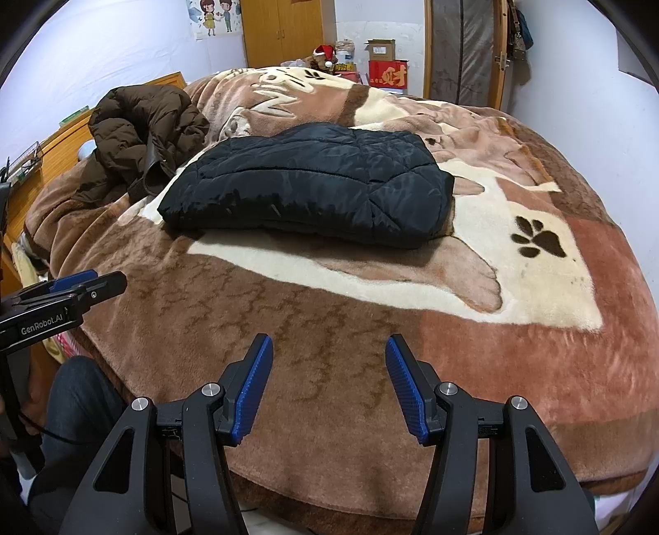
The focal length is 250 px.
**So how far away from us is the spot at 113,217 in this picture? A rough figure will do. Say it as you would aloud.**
fifty centimetres

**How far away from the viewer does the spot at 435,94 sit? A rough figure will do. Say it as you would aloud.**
two hundred sixteen centimetres

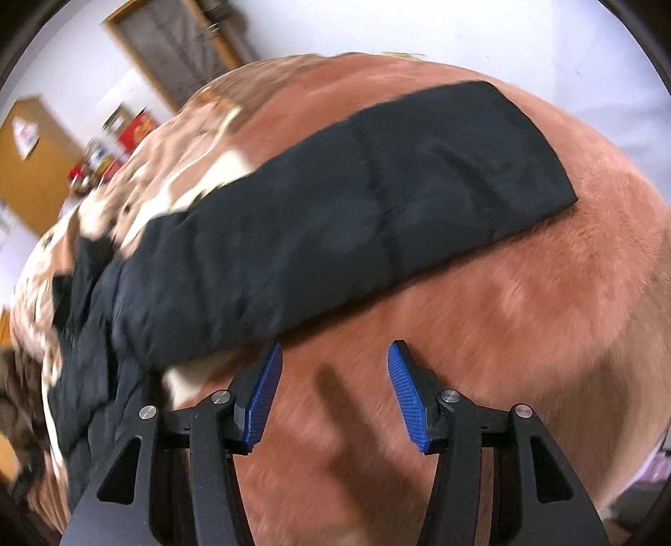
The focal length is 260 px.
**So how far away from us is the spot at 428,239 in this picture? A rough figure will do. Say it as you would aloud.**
twelve centimetres

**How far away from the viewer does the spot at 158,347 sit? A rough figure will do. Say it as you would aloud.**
sixteen centimetres

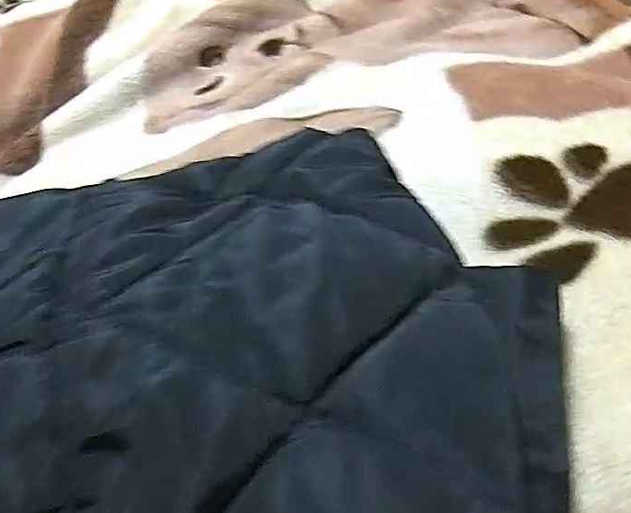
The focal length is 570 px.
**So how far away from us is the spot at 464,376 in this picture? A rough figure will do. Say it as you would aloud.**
fourteen centimetres

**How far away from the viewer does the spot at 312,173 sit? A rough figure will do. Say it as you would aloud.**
twenty-two centimetres

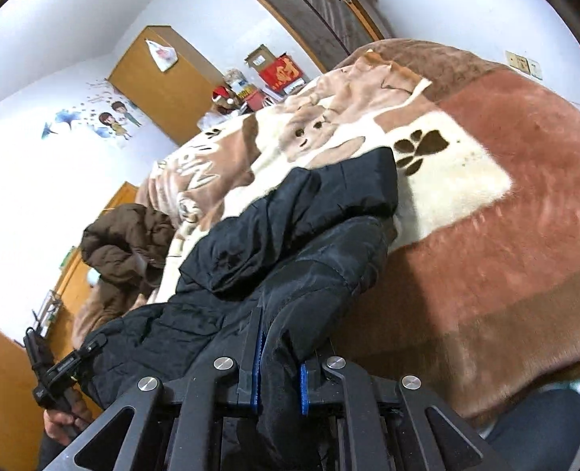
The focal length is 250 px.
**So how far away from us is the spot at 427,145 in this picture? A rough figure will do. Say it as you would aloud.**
thirty-seven centimetres

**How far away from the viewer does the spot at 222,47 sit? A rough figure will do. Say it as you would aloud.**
two hundred sixteen centimetres

